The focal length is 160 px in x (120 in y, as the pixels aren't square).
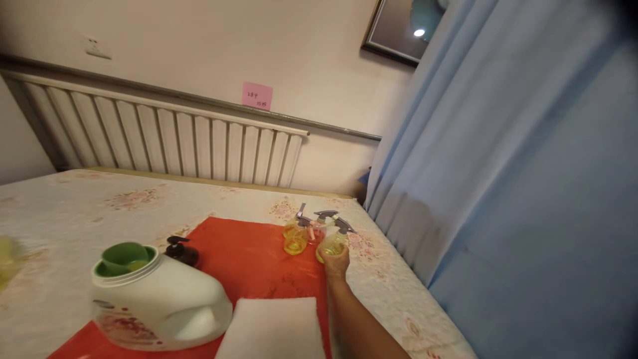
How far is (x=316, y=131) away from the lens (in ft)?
3.118

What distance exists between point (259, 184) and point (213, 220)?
49.8 cm

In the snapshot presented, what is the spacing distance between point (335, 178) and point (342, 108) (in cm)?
64.0

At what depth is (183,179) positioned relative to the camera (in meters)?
0.958

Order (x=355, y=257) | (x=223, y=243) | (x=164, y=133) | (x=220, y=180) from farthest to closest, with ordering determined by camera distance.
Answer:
(x=220, y=180), (x=164, y=133), (x=355, y=257), (x=223, y=243)

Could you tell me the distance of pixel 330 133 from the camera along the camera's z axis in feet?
3.153

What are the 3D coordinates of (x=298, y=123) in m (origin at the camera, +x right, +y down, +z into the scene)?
(-0.112, -0.414, 0.892)

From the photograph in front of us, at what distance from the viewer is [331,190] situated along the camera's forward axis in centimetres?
127.3

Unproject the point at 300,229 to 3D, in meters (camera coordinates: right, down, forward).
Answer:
(-0.058, 0.211, 0.517)

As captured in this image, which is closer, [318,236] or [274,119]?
[318,236]

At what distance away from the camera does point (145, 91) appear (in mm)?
733

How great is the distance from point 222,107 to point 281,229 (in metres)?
0.832

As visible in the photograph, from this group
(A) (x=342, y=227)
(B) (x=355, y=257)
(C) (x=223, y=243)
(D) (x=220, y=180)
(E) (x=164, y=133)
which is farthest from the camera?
(D) (x=220, y=180)

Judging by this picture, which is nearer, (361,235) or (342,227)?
(342,227)

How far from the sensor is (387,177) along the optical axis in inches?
32.45

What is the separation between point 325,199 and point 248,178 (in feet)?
1.825

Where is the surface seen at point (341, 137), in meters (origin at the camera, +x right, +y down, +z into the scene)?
(0.145, -0.348, 0.990)

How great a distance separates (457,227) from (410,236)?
0.739ft

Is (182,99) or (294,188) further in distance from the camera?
(294,188)

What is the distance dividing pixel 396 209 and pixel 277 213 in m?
0.575

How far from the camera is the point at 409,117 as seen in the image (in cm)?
71.0

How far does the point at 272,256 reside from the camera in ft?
1.736

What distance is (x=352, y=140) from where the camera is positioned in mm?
1018
